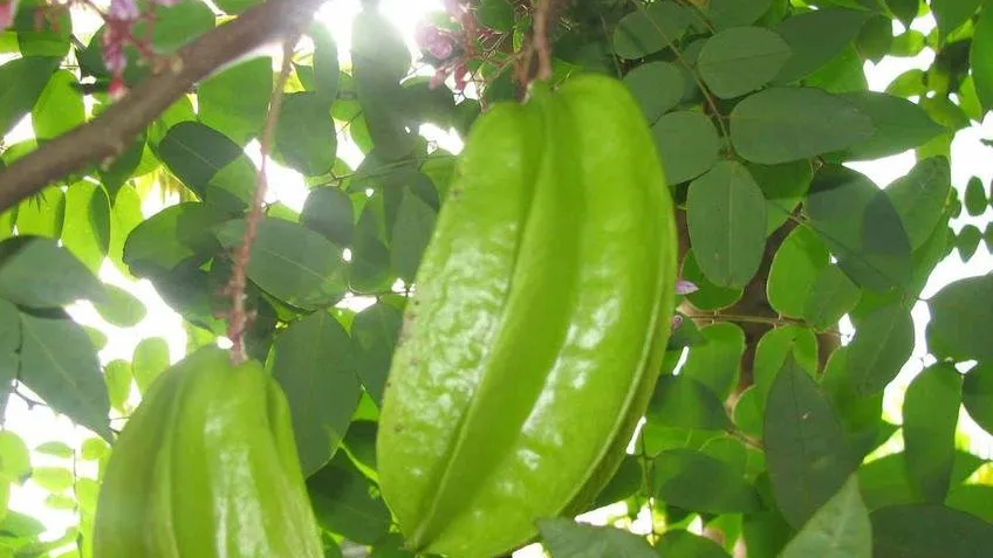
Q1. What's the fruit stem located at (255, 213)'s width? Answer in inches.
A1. 0.1 inches

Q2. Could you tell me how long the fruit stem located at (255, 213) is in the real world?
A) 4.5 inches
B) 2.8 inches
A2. B) 2.8 inches

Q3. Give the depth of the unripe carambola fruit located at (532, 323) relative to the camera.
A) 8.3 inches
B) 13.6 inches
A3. B) 13.6 inches

